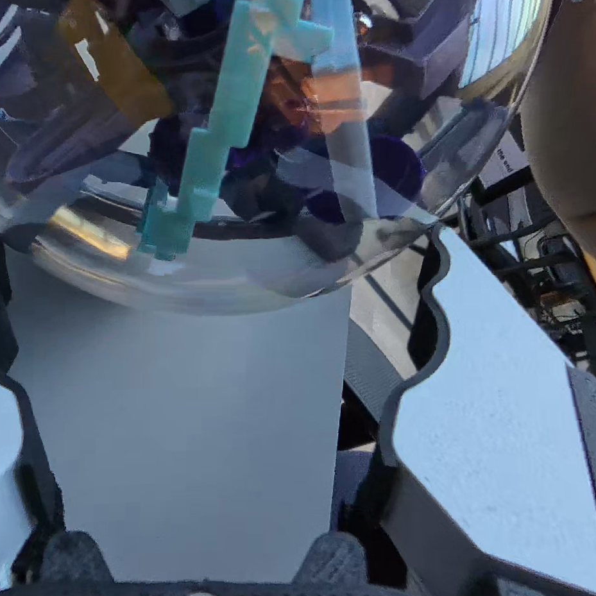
1. Would you say point <383, 269> or point <398, 534> is farther from the camera?
Point <383, 269> lies farther out.
2. I'd like the distance from the camera to point <415, 337>. Roughly is fine.
11 cm from the camera.
3. Check whether the distance from the camera to point <17, 8> is below 13 cm. Reply YES or NO.
YES
4. For my depth test, please say which of point <144, 121> and point <585, 306> is the farther object.
My answer is point <585, 306>.
5. Distance of point <317, 133> from the lens? Roughly is fine.
About 9 cm from the camera.
6. how far point <585, 306> from point <383, 269>
Roughly is fine.
~123 cm
